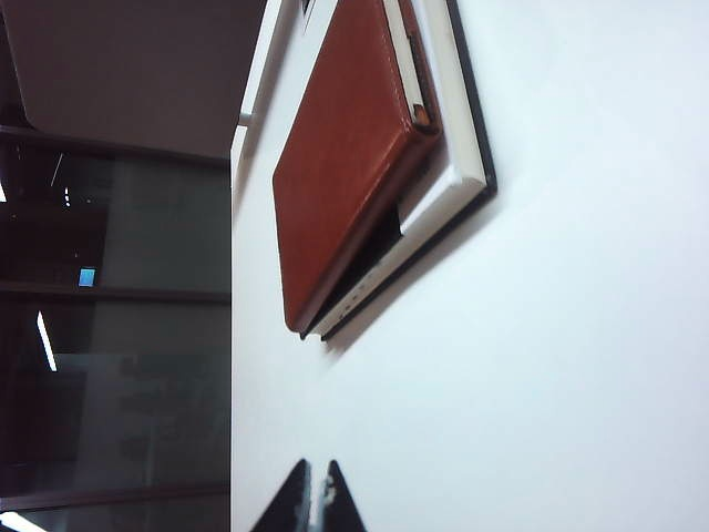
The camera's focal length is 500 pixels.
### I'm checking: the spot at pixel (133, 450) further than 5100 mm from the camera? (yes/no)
No.

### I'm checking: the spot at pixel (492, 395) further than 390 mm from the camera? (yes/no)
No.

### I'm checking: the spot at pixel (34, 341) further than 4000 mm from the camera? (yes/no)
No.

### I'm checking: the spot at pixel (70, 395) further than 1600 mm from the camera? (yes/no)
Yes.

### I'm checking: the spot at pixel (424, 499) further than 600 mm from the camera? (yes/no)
No.

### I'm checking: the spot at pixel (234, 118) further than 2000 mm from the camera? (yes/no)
No.

